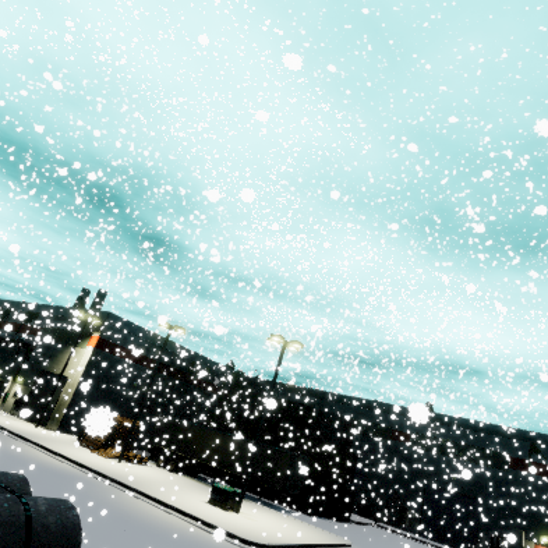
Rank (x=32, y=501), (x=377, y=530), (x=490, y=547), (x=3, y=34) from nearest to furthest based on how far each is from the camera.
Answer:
1. (x=32, y=501)
2. (x=3, y=34)
3. (x=490, y=547)
4. (x=377, y=530)

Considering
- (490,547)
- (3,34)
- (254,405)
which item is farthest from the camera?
(254,405)

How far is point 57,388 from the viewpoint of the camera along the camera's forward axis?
1684 inches

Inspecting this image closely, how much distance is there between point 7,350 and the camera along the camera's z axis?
50262 millimetres

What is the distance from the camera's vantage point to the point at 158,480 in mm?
28836

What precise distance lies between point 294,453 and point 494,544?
18.1 meters

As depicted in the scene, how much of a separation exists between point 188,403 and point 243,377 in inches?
352

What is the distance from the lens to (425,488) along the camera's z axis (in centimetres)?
4204

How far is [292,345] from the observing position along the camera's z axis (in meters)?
28.0

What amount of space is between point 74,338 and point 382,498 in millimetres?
33713

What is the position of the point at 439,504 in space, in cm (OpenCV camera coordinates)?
(1530, 2108, 4093)

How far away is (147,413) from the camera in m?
47.0

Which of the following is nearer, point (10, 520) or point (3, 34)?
point (10, 520)

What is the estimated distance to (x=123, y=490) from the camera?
23.6m

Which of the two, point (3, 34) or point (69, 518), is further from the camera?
point (3, 34)

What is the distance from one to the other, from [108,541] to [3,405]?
3784cm

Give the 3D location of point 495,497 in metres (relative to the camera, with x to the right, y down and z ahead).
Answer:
(19.35, 19.38, 38.53)

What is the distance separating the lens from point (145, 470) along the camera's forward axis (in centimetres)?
3176

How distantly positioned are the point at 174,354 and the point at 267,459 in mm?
18763

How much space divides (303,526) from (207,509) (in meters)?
6.98

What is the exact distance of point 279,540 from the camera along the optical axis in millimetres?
21202

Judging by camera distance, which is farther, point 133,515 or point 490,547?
point 490,547

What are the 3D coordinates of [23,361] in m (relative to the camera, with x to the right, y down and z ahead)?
(-25.51, 8.96, 47.34)
